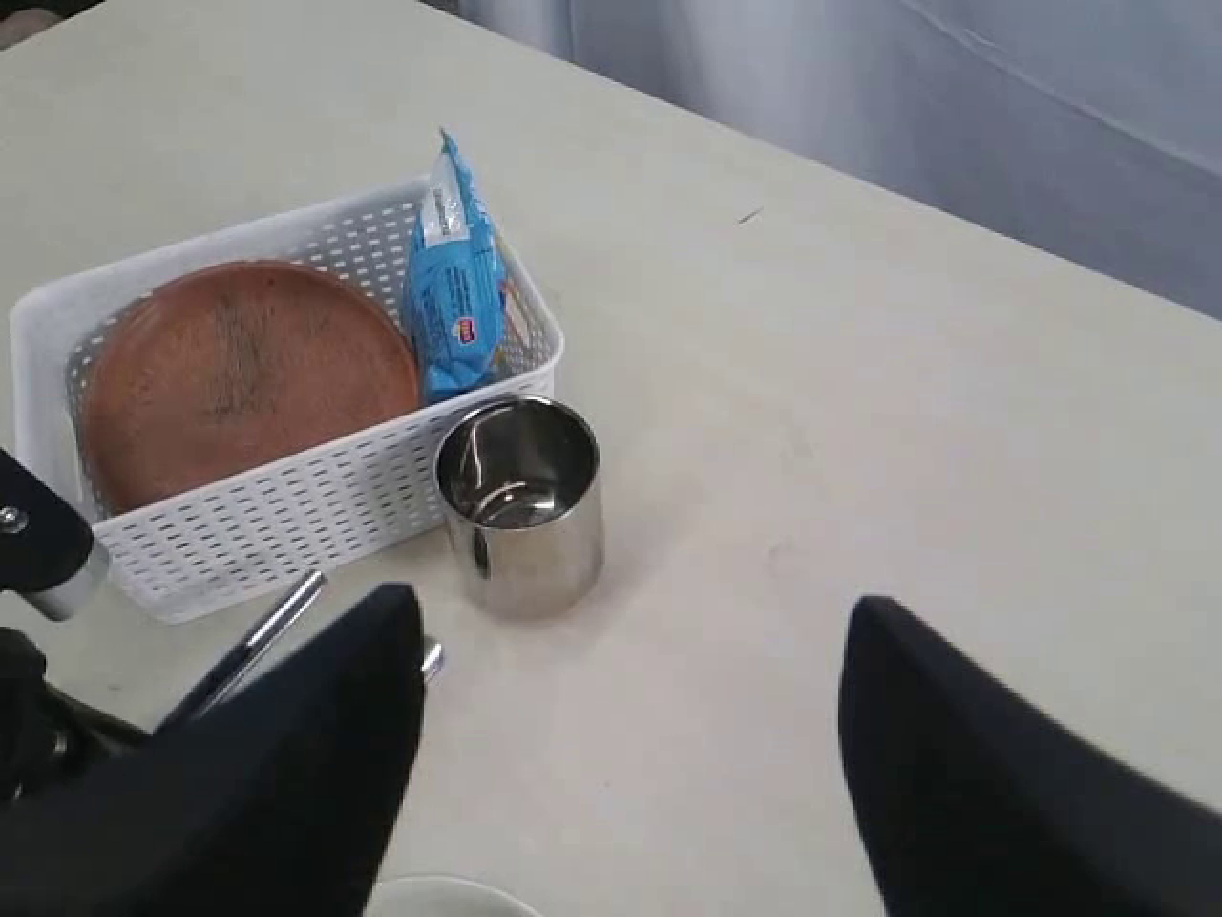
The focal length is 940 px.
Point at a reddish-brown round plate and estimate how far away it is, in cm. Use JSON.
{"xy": [249, 363], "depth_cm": 45.1}
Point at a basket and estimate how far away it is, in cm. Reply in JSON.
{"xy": [222, 543], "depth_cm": 38.9}
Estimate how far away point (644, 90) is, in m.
1.021
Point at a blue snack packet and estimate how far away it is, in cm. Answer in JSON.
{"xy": [451, 310], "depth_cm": 41.2}
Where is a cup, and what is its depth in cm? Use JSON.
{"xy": [516, 469], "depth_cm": 41.9}
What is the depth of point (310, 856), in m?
0.083
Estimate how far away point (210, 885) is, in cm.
6.2
